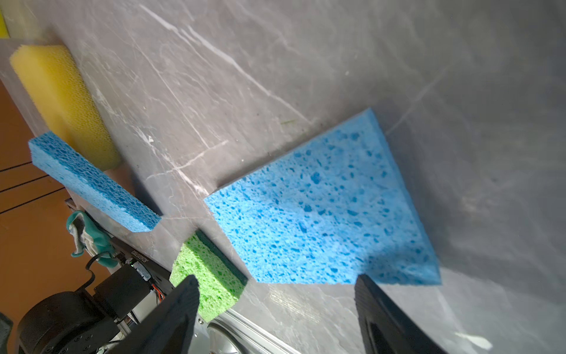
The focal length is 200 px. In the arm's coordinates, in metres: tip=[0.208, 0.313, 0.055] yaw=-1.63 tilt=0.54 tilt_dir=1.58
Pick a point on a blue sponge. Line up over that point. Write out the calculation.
Blue sponge: pixel (317, 219)
Spot straight below the gripper: (297, 244)
Offset right in the image ≈ 0.009 m
Offset up in the image ≈ 0.022 m
Image right, in the arm's axes = (cos(yaw), sin(yaw)) = (cos(-1.63), sin(-1.63)) = (-0.059, -0.998)
Image up, in the arm's axes = (-sin(yaw), cos(yaw)) = (0.998, -0.059)
Move = offset right · image right + offset up · image up = 0.009 · (-0.059, -0.998) + 0.022 · (0.998, -0.059) = (0.021, -0.010) m
Target = tip + move = (0.208, 0.313) + (0.021, -0.010) = (0.229, 0.303) m
Distance to move = √(0.021² + (-0.010)²) = 0.023 m
Lined up before the move (within 0.02 m)? 0.023 ≥ 0.02, so no
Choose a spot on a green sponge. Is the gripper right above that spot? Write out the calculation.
Green sponge: pixel (201, 260)
Spot straight below the gripper: (297, 244)
Offset right in the image ≈ -0.089 m
Offset up in the image ≈ -0.062 m
Image right, in the arm's axes = (cos(yaw), sin(yaw)) = (cos(-1.63), sin(-1.63)) = (-0.059, -0.998)
Image up, in the arm's axes = (-sin(yaw), cos(yaw)) = (0.998, -0.059)
Move = offset right · image right + offset up · image up = -0.089 · (-0.059, -0.998) + (-0.062) · (0.998, -0.059) = (-0.057, 0.092) m
Target = tip + move = (0.208, 0.313) + (-0.057, 0.092) = (0.151, 0.405) m
Distance to move = √((-0.057)² + 0.092²) = 0.108 m
Lined up (within 0.02 m)? 0.108 ≥ 0.02, so no
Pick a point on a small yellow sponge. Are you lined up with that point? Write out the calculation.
Small yellow sponge: pixel (44, 65)
Spot straight below the gripper: (297, 244)
Offset right in the image ≈ -0.237 m
Offset up in the image ≈ 0.081 m
Image right, in the arm's axes = (cos(yaw), sin(yaw)) = (cos(-1.63), sin(-1.63)) = (-0.059, -0.998)
Image up, in the arm's axes = (-sin(yaw), cos(yaw)) = (0.998, -0.059)
Move = offset right · image right + offset up · image up = -0.237 · (-0.059, -0.998) + 0.081 · (0.998, -0.059) = (0.095, 0.232) m
Target = tip + move = (0.208, 0.313) + (0.095, 0.232) = (0.303, 0.545) m
Distance to move = √(0.095² + 0.232²) = 0.251 m
Lined up (within 0.02 m)? 0.251 ≥ 0.02, so no
